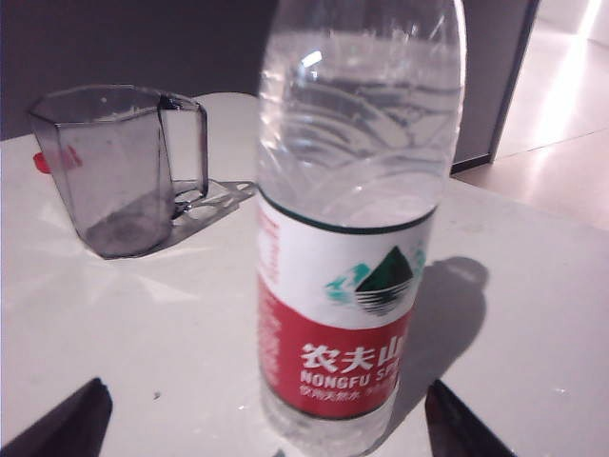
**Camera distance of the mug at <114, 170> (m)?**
0.275 metres

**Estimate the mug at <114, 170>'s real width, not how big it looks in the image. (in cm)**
10.7 centimetres

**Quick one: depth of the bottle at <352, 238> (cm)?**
12.8 centimetres

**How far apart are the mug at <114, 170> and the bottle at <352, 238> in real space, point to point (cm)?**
20.4 centimetres

